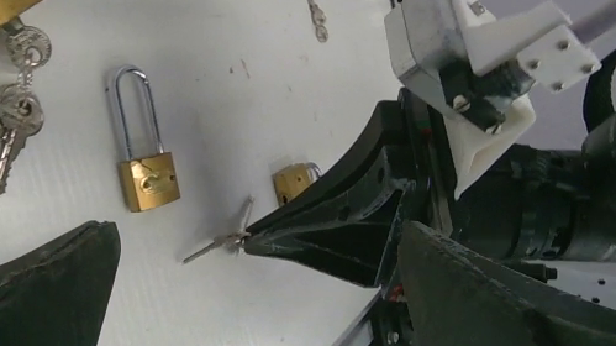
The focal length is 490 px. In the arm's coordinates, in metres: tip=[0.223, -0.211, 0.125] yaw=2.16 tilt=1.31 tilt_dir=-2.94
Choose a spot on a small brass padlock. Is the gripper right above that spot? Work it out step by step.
Small brass padlock: at (291, 181)
Spot straight below the gripper: (55, 246)
Gap right in the image ~ 0.172 m
Gap up in the image ~ 0.058 m
Image right, in the arm's axes = (cos(yaw), sin(yaw)) = (cos(2.16), sin(2.16)) = (-0.556, 0.831)
Image up, in the arm's axes = (-sin(yaw), cos(yaw)) = (-0.831, -0.556)
Move = gap right * image right + gap up * image up = 0.172 * (-0.556, 0.831) + 0.058 * (-0.831, -0.556) = (-0.144, 0.111) m
Goal = tip + move = (0.223, -0.211) + (-0.144, 0.111) = (0.079, -0.100) m
Length of the move = sqrt((-0.144)**2 + 0.111**2) = 0.182 m
Lined up (within 0.02 m)? 0.182 >= 0.02, so no
